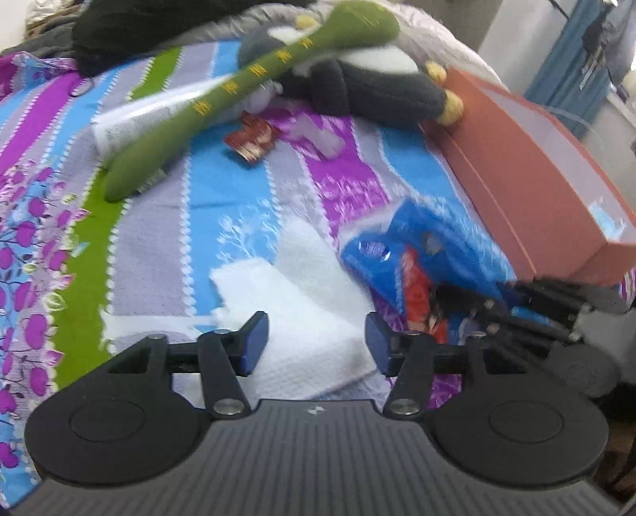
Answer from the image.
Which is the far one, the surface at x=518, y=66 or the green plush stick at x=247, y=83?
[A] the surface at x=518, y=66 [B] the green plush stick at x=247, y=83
A

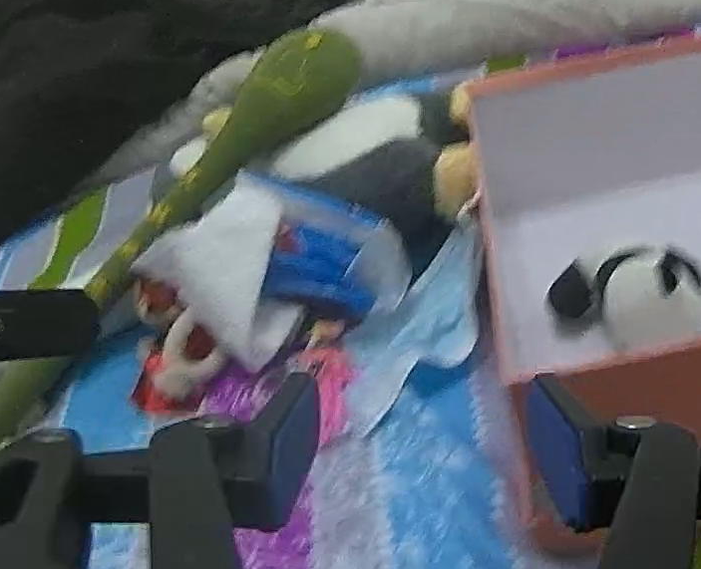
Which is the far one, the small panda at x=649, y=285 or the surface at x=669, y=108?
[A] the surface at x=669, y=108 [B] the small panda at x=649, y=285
A

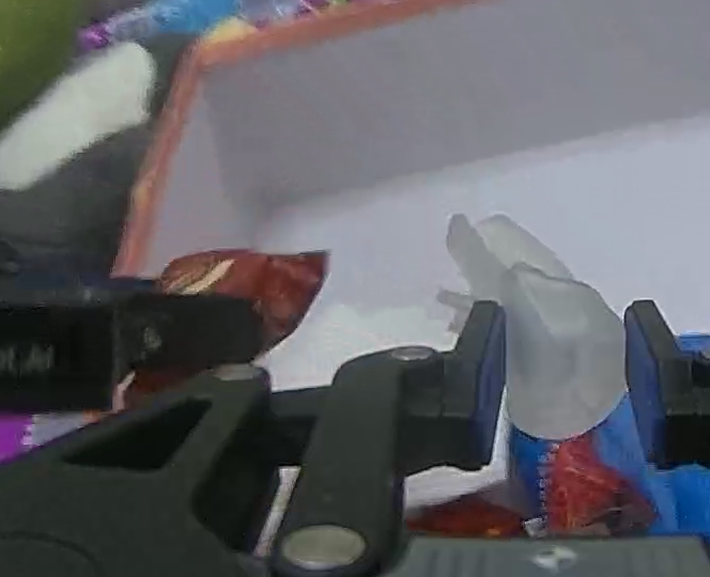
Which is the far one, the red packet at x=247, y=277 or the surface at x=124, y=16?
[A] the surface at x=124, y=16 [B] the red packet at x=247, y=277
A

